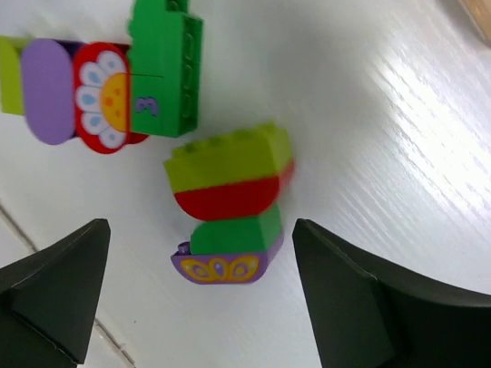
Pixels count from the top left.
[request] Tell me whether the green brick at (250, 234) needs to go down or up in the image to reach the yellow-green brick at (243, 155).
[reply] up
[request] Looking at this photo, which direction (right or left) should the gripper shift to avoid the yellow-green brick at (243, 155)?
[reply] left
[request] Is the gripper's fingertip position short of the yellow-green brick at (243, 155) after moving 2.9 cm forward?
[reply] yes
[request] which way should the gripper go, right or left, to give the green brick at (250, 234) more room?
[reply] left
